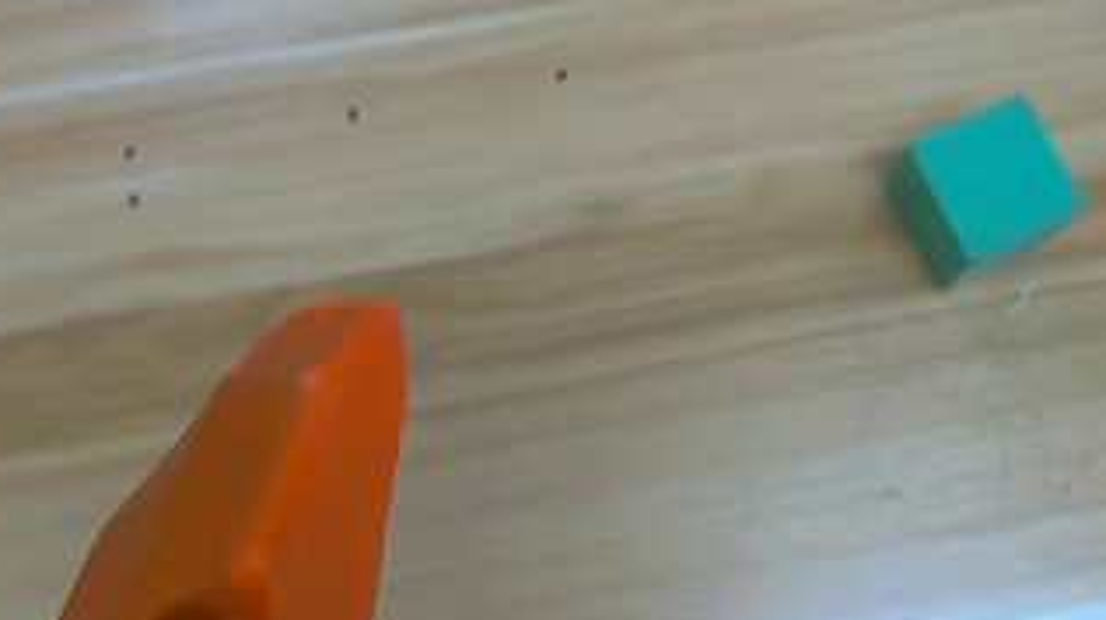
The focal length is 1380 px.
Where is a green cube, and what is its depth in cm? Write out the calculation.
Pixel: (981, 190)
Edges: (909, 227), (1056, 153)
Span in the image = sqrt((1056 - 909)^2 + (227 - 153)^2) = 165 px
Real span: about 4.9 cm
Depth = focal length * real span / span in the image = 1380 * 4.9 / 165 = 41.0 cm
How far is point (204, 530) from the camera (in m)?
0.10
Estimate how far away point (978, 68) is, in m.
0.46
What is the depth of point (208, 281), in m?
0.42
